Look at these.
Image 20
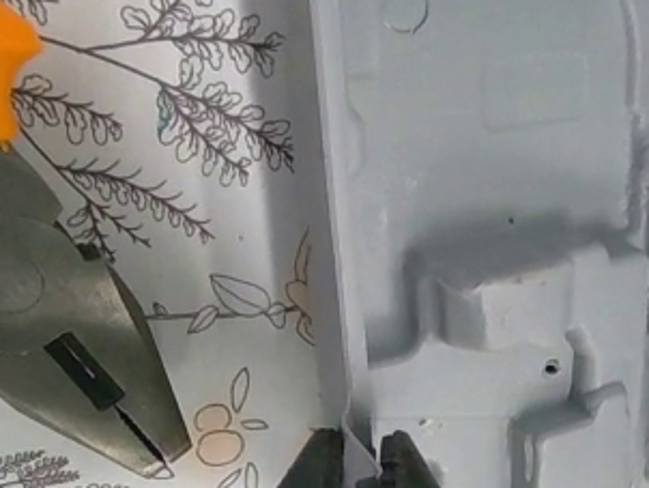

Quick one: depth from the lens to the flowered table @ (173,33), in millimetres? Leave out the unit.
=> 133
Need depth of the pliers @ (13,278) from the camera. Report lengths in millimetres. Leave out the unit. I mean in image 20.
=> 117
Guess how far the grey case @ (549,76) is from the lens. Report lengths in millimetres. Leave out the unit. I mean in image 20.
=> 154
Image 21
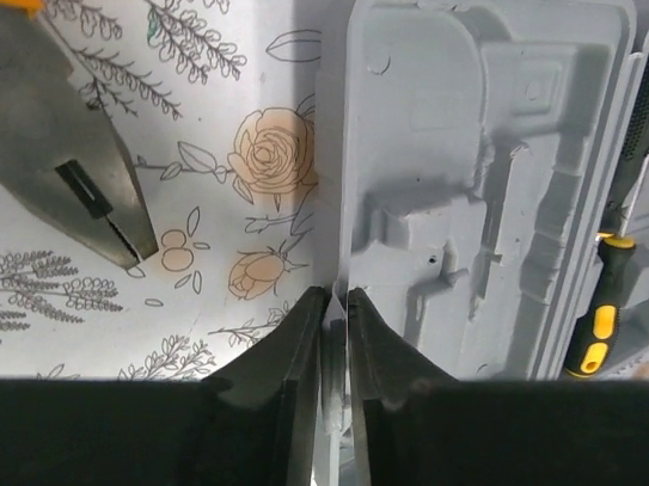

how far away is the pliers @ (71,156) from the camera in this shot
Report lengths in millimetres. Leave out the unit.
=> 96
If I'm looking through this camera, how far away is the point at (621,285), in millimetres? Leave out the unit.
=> 234
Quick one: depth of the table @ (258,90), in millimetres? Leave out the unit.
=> 127
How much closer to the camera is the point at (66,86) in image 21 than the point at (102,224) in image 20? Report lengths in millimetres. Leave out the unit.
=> 45
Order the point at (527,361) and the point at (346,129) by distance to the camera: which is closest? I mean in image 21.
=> point at (346,129)
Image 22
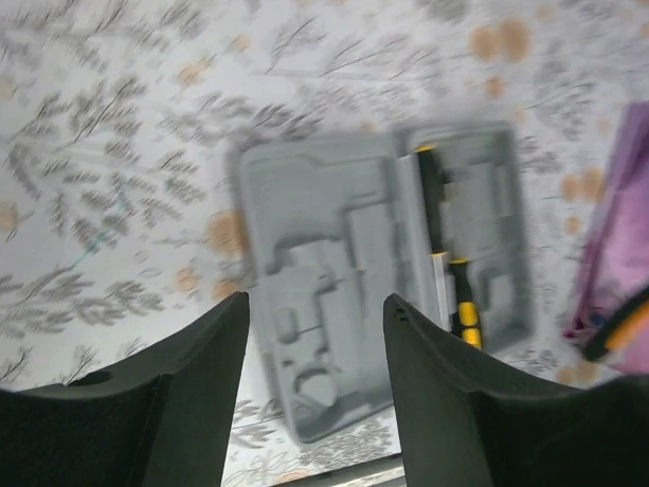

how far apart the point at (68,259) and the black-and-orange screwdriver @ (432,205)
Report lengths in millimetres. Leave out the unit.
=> 243
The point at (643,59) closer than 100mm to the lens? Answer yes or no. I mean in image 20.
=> no
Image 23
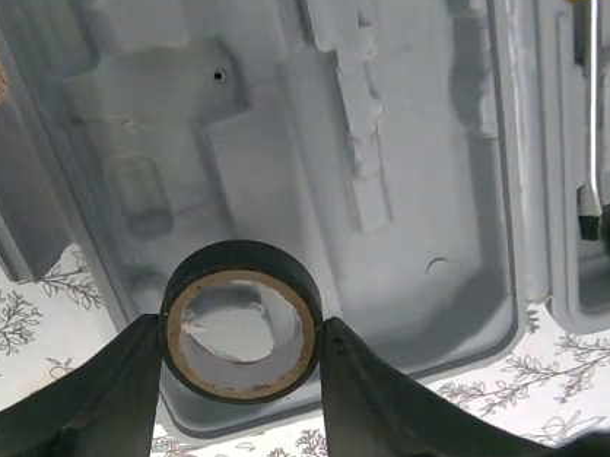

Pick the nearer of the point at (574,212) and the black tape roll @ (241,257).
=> black tape roll @ (241,257)
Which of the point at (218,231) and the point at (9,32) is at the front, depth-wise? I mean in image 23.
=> point at (9,32)
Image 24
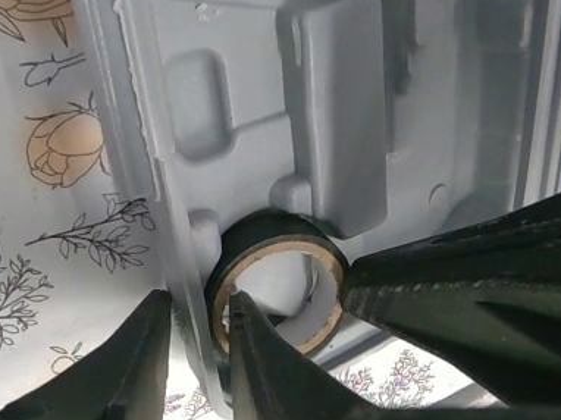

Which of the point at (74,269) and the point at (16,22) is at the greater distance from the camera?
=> point at (74,269)
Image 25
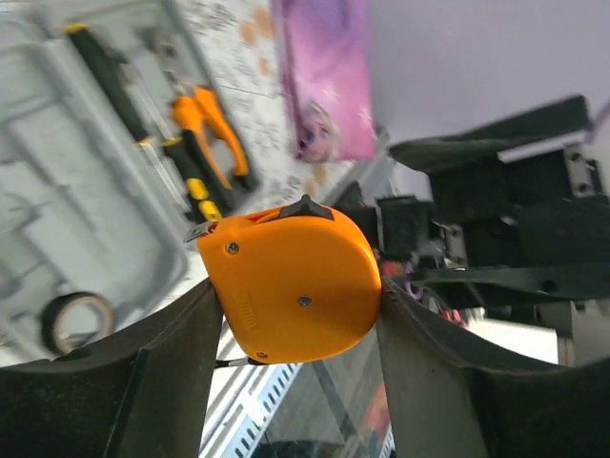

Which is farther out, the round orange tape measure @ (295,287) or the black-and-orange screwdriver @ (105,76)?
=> black-and-orange screwdriver
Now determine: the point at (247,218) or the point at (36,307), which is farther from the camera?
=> point at (36,307)
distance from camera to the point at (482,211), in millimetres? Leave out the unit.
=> 243
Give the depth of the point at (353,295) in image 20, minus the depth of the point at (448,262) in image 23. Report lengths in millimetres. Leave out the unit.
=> -53
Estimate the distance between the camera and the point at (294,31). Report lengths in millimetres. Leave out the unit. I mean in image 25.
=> 468
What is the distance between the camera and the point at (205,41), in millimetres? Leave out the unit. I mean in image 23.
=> 142
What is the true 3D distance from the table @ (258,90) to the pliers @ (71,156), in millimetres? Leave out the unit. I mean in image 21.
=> 51
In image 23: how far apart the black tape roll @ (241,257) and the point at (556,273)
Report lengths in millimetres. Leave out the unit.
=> 101
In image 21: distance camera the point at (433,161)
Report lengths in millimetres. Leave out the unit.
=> 160
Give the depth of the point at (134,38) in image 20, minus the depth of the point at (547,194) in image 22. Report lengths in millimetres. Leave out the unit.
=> -280
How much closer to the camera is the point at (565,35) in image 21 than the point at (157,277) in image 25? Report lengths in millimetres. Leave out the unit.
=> 152
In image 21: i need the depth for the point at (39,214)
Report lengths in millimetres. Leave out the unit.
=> 99
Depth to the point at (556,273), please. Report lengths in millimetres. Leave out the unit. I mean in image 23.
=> 178
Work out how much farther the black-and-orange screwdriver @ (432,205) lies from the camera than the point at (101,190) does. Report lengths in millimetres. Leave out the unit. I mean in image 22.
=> 77
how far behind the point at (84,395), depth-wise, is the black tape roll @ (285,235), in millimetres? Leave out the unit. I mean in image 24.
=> 64
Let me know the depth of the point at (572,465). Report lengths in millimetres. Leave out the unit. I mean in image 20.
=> 169
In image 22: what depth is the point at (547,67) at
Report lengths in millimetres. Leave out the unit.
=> 404
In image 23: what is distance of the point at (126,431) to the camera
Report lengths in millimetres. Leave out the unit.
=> 99
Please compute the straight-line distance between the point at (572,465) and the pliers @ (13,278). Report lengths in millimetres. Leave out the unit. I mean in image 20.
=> 116
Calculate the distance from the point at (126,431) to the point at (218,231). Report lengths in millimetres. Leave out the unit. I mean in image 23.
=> 75
